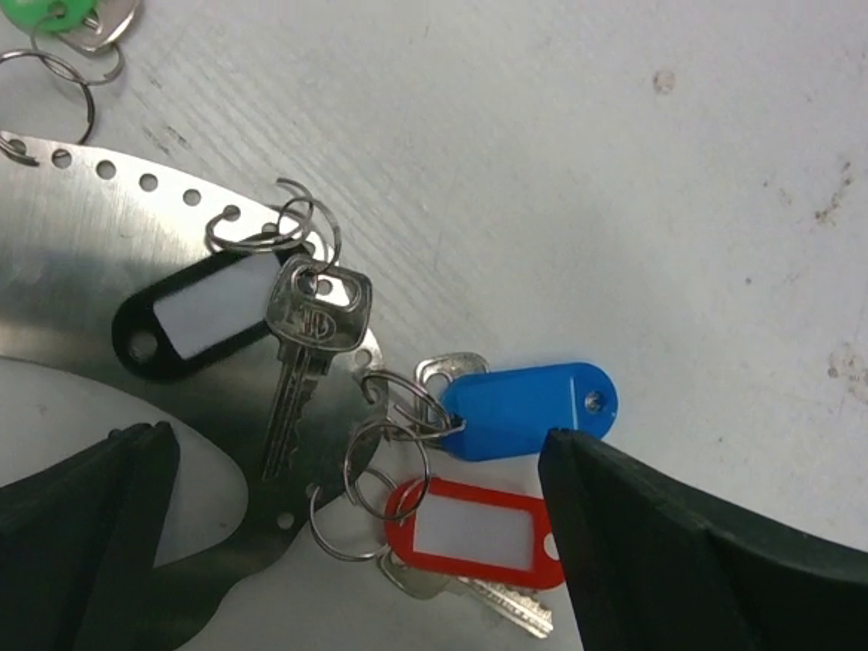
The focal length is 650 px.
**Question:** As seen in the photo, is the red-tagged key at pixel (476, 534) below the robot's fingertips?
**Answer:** yes

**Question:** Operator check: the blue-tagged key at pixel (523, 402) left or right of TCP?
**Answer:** right

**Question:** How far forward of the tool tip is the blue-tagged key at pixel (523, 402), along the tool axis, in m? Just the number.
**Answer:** 0.013

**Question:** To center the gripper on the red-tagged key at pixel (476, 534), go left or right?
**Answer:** right

